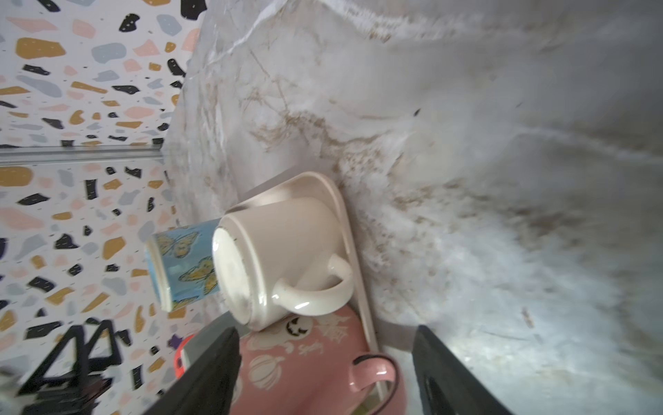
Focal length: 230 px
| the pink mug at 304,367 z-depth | 15.4 centimetres |
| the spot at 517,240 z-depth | 11.2 centimetres |
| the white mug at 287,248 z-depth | 16.2 centimetres |
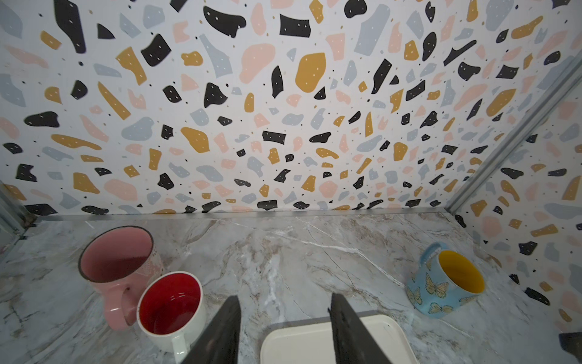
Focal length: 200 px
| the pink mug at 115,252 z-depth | 32.2 centimetres |
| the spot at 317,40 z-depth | 35.1 centimetres |
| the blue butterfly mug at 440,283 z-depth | 37.5 centimetres |
